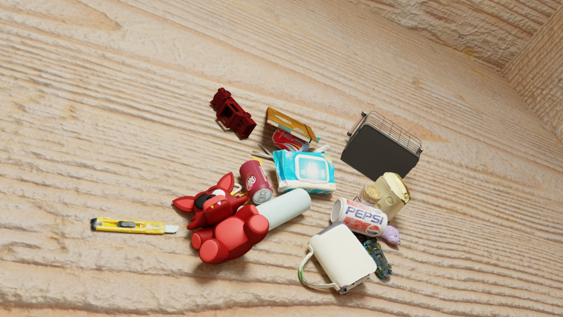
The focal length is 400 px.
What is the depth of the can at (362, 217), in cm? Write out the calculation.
Opposite edges: (331, 209), (386, 226)
Physical size ≈ 15.4 cm
Apparent size = sqrt((386 - 331)^2 + (226 - 209)^2) = 58 px
Depth = focal length * physical size / apparent size = 400 * 15.4 / 58 = 106.2 cm
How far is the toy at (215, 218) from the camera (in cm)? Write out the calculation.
Opposite edges: (208, 188), (241, 256)
Physical size ≈ 16.3 cm
Apparent size = sqrt((241 - 208)^2 + (256 - 188)^2) = 76 px
Depth = focal length * physical size / apparent size = 400 * 16.3 / 76 = 85.8 cm
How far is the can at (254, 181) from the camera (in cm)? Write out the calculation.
Opposite edges: (247, 161), (264, 202)
Physical size ≈ 11.5 cm
Apparent size = sqrt((264 - 247)^2 + (202 - 161)^2) = 44 px
Depth = focal length * physical size / apparent size = 400 * 11.5 / 44 = 104.5 cm
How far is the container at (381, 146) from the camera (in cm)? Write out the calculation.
Opposite edges: (349, 130), (410, 170)
Physical size ≈ 24.2 cm
Apparent size = sqrt((410 - 349)^2 + (170 - 130)^2) = 73 px
Depth = focal length * physical size / apparent size = 400 * 24.2 / 73 = 132.6 cm
